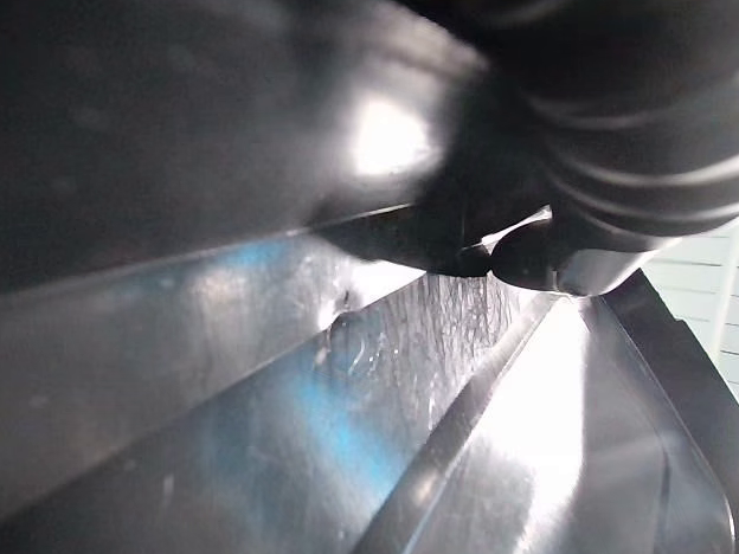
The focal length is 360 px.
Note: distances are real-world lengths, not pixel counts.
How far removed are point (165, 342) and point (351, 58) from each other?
0.226ft

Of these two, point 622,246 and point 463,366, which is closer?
point 622,246

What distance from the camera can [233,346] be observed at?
3.49 inches

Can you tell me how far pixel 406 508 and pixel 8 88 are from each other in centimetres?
9.5

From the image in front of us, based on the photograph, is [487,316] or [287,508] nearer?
[287,508]

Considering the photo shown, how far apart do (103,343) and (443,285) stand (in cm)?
8.2

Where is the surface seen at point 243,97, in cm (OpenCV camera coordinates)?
(-2.3, -3.3, 6.7)

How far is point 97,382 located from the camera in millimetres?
67

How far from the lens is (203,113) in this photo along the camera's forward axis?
0.213 feet

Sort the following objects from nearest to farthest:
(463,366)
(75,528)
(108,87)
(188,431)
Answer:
(75,528) → (108,87) → (188,431) → (463,366)

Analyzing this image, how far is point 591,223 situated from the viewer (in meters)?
0.067

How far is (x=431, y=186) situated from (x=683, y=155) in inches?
1.93

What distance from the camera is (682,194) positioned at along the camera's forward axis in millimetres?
59

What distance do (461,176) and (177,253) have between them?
66 mm

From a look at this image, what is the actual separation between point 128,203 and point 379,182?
2.22 inches

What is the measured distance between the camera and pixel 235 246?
3.48 inches

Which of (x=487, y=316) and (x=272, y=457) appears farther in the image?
(x=487, y=316)

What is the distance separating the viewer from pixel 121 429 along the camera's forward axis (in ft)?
0.232

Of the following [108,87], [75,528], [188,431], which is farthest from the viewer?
[188,431]

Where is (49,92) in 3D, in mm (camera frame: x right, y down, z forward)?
(-45, -26, 51)

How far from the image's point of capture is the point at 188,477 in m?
0.078

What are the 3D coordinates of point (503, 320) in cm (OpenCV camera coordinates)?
(4.3, 1.4, 11.3)

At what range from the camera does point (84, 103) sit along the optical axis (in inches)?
2.16
